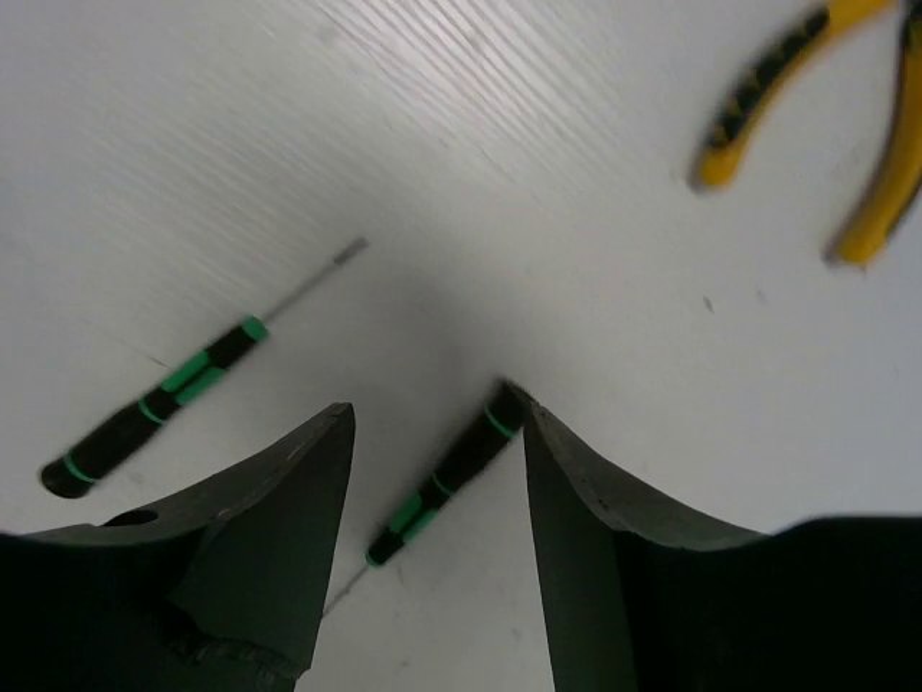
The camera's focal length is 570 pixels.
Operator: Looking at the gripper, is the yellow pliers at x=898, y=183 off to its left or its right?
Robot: Compared with the jaws, the yellow pliers at x=898, y=183 is off to the right.
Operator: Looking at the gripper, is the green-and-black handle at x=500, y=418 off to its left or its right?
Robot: Compared with the jaws, the green-and-black handle at x=500, y=418 is off to the right.
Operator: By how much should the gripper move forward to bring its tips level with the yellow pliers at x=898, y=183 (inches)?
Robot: Along the gripper's pointing direction, the yellow pliers at x=898, y=183 lies ahead of the fingertips by 3.5 in.
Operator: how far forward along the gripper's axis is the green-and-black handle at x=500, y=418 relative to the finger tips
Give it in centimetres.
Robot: Projected onto the approach axis, the distance from the fingertips to the green-and-black handle at x=500, y=418 comes to 3.5 cm.
